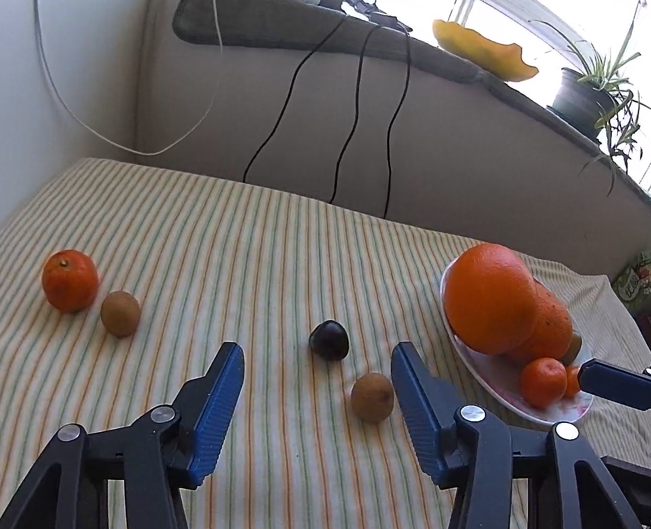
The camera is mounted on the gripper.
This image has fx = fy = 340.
Question: Need depth of the kiwi @ (x=371, y=397) from the camera. Answer in centimeters. Roughly is fine. Just the number.
Answer: 17

Question: Estimate how far from the lens the melon rind @ (x=483, y=48) is. Answer in centimeters. Roughly is fine. Just the number.
Answer: 37

Question: Given the dark plum @ (x=329, y=339) and the striped cloth @ (x=270, y=255), return the one closer to the camera.
Answer: dark plum

Question: Which is nearer to us in this shot, the mandarin @ (x=69, y=281) or point (x=557, y=130)?
Answer: mandarin @ (x=69, y=281)

Question: I want to know how far point (x=514, y=11) is from the melon rind @ (x=483, y=48). Answer in centimeters. Roughly is fine. Just the number.
Answer: 91

Question: Looking at this photo, what's the depth of point (x=451, y=312)? Answer in centimeters. Roughly is fine. Just the number.
Answer: 20

